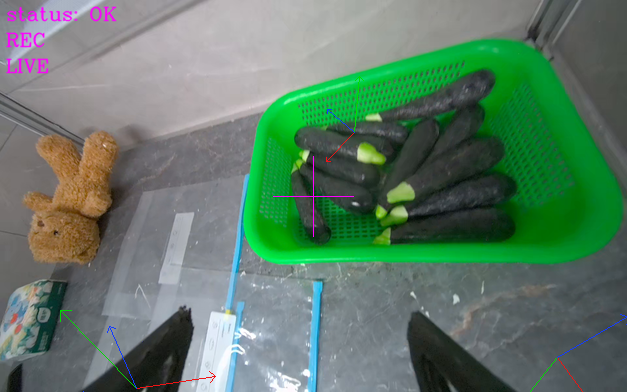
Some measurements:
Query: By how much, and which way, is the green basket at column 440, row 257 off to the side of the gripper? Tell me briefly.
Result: Estimate: 5.3 inches to the right.
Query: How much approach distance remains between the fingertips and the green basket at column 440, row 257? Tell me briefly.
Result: 4.1 inches forward.
